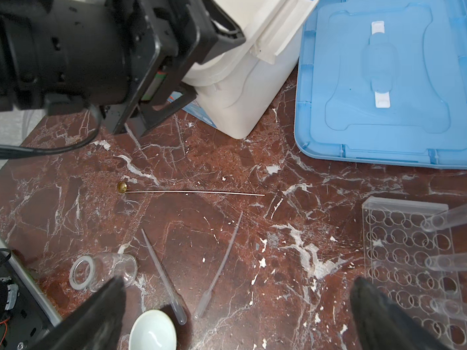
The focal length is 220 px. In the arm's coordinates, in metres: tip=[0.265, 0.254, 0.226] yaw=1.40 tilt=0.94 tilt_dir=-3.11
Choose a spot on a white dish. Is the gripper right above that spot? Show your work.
White dish: pixel (154, 335)
Going straight down, the gripper lands at: (278, 277)
Gap right in the image ≈ -0.164 m
Gap up in the image ≈ -0.064 m
Image right, in the arm's axes = (cos(yaw), sin(yaw)) = (cos(1.40), sin(1.40)) = (0.170, 0.985)
Image up, in the arm's axes = (-sin(yaw), cos(yaw)) = (-0.985, 0.170)
Move = gap right × image right + gap up × image up = -0.164 × (0.170, 0.985) + (-0.064) × (-0.985, 0.170) = (0.035, -0.172) m
Target = tip + move = (0.265, 0.254) + (0.035, -0.172) = (0.300, 0.082) m
Length of the move = √(0.035² + (-0.172)²) = 0.176 m
Lined up (within 0.02 m)? 0.176 ≥ 0.02, so no
